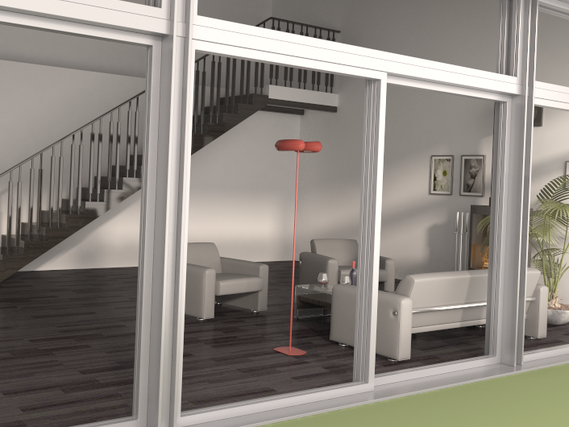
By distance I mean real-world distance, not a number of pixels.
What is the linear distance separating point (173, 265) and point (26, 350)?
7.75ft

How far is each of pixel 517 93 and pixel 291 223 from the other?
7640 mm

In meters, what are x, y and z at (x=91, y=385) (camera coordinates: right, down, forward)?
(-1.31, 1.17, 4.83)

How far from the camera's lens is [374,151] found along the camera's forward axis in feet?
16.3

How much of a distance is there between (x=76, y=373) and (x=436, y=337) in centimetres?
354

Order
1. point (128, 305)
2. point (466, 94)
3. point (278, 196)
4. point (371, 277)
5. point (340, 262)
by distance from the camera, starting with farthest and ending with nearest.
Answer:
point (278, 196) > point (340, 262) > point (128, 305) > point (466, 94) > point (371, 277)

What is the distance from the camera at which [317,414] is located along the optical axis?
451cm

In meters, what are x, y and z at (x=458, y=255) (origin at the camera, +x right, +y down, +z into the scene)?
(2.48, 0.60, 10.42)

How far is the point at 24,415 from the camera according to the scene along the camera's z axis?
416cm

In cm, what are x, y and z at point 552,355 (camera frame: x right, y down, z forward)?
(230, 122, 639)

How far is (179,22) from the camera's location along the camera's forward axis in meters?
3.89

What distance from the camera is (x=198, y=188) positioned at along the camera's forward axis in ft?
39.1

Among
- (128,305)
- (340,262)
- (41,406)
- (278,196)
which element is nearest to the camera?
(41,406)

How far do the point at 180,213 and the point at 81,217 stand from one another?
240 inches

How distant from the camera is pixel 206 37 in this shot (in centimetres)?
401

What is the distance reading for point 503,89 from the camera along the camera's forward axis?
18.8ft

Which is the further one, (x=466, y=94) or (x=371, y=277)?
(x=466, y=94)

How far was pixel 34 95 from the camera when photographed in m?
10.1

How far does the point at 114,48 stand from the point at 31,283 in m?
4.68

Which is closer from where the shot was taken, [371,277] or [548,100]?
[371,277]

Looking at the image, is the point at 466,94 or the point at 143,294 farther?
the point at 466,94

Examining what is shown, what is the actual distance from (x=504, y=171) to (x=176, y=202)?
313 centimetres

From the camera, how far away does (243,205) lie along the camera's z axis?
12510 mm
